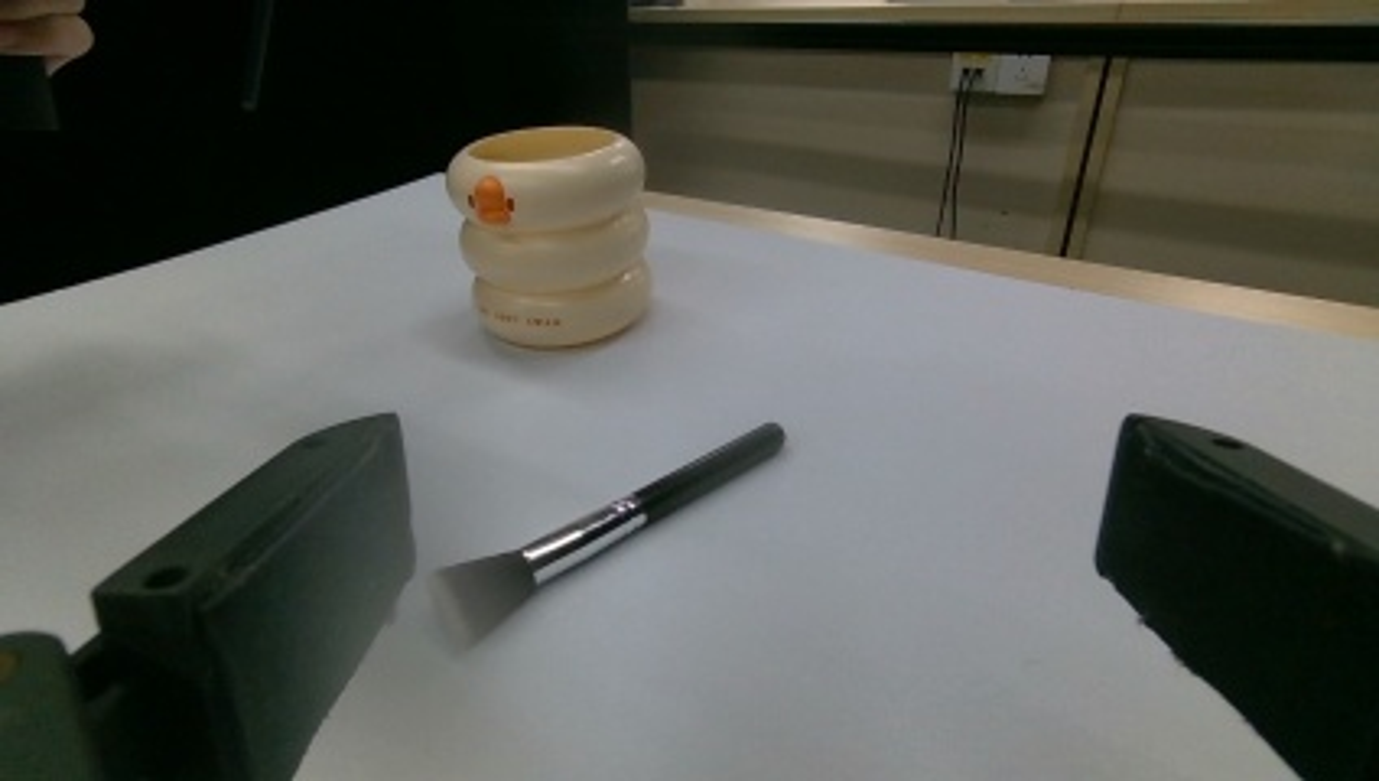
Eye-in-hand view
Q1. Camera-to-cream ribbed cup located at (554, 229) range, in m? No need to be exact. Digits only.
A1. 0.34

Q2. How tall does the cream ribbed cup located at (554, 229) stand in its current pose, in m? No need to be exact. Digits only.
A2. 0.10

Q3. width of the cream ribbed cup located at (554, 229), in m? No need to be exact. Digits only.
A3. 0.10

